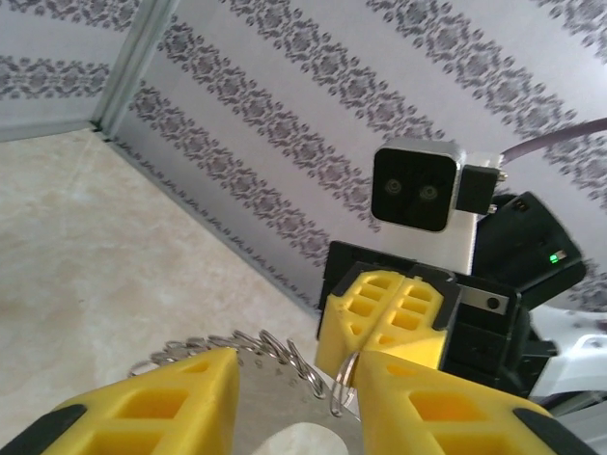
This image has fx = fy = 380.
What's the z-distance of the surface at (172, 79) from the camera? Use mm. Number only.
699
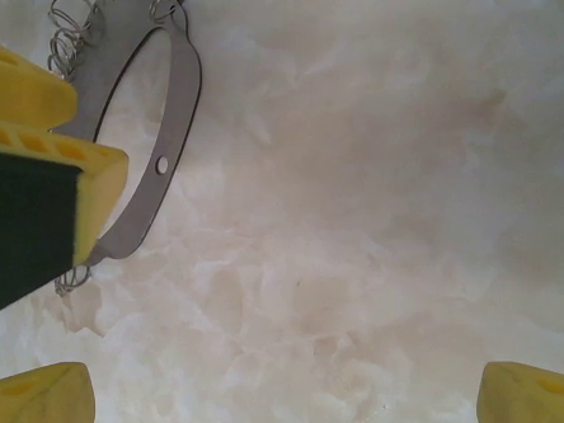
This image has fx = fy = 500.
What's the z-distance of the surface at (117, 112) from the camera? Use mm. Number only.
260
